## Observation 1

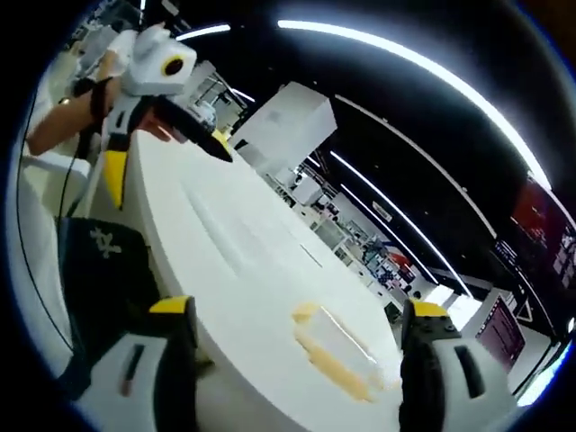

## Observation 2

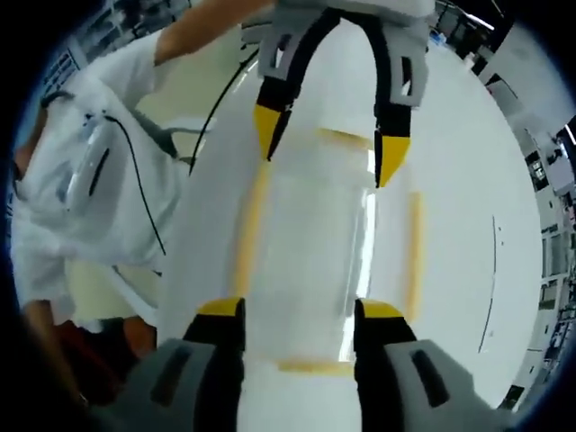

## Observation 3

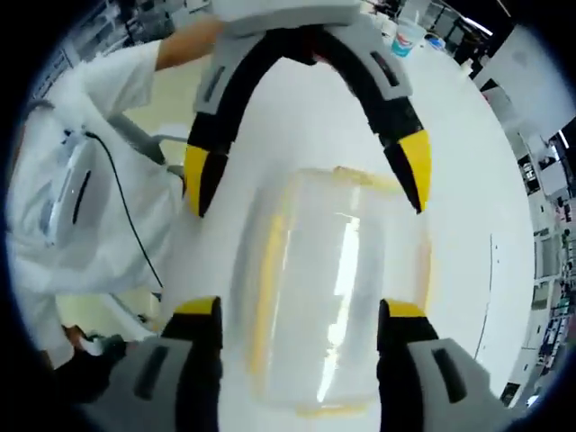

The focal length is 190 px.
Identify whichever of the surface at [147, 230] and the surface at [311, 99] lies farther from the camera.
The surface at [147, 230]
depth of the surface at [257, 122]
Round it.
24 cm
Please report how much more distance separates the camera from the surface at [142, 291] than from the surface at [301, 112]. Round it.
9 cm
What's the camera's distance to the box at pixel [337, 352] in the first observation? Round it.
26 cm
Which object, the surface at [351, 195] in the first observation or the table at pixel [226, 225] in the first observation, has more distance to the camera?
The surface at [351, 195] in the first observation
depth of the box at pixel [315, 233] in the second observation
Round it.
22 cm
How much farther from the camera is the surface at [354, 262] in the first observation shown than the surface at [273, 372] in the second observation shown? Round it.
236 cm
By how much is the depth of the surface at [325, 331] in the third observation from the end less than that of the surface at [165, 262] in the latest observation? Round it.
8 cm
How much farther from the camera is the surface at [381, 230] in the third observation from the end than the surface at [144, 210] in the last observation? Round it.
403 cm
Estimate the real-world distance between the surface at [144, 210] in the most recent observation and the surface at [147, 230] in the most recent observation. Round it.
5 cm
